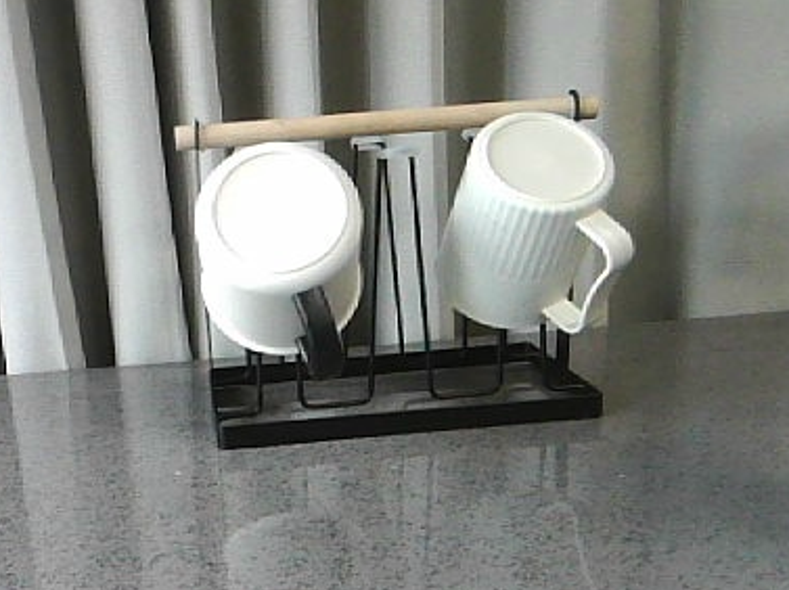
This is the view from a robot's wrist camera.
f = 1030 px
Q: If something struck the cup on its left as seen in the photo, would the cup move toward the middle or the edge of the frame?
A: the edge
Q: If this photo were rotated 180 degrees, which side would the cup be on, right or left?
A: left
